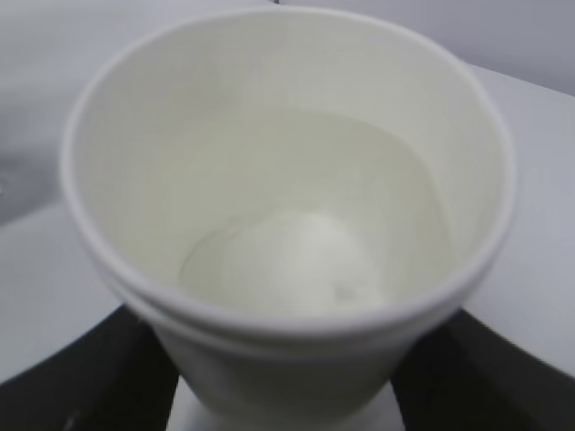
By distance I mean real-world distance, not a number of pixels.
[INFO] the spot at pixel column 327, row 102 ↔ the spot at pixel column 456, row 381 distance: 0.069 m
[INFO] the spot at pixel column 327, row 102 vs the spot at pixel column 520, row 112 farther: The spot at pixel column 520, row 112
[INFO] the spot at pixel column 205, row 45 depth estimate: 0.095 m
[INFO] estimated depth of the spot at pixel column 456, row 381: 0.076 m
